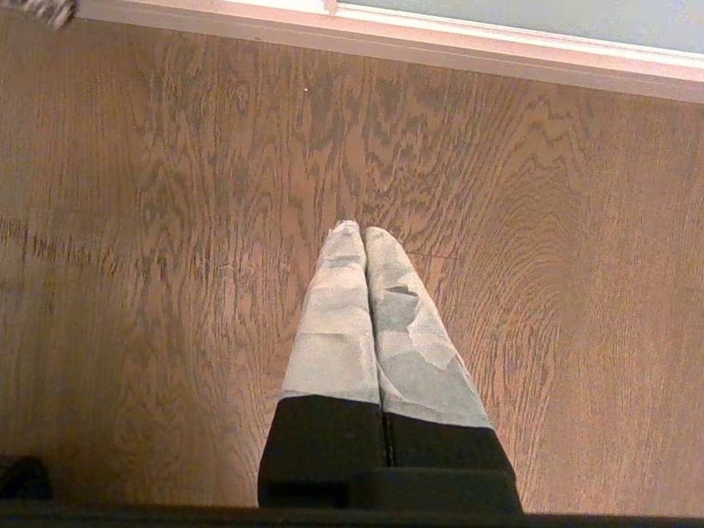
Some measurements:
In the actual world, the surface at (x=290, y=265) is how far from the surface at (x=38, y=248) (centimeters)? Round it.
31
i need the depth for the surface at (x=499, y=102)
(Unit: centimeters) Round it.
59
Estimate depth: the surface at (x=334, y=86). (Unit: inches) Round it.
22
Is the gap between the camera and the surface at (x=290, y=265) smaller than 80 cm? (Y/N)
Y
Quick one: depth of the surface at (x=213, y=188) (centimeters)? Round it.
56
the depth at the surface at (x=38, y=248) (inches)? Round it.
22
